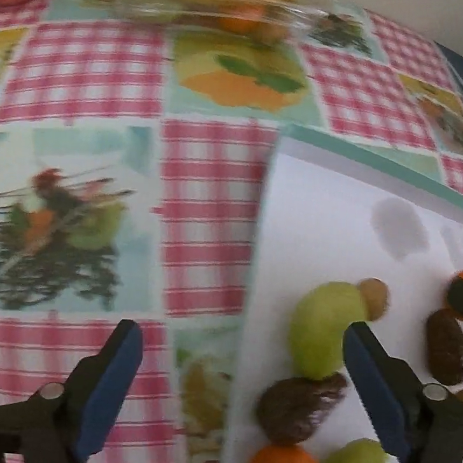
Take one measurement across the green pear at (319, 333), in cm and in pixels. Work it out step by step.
Actual size: about 5.3 cm
Edge pixels: (297, 376), (347, 282)
Apparent size = sqrt((347 - 297)^2 + (376 - 282)^2) = 106 px
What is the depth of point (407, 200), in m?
0.233
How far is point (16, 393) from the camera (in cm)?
13.0
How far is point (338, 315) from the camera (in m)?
0.152
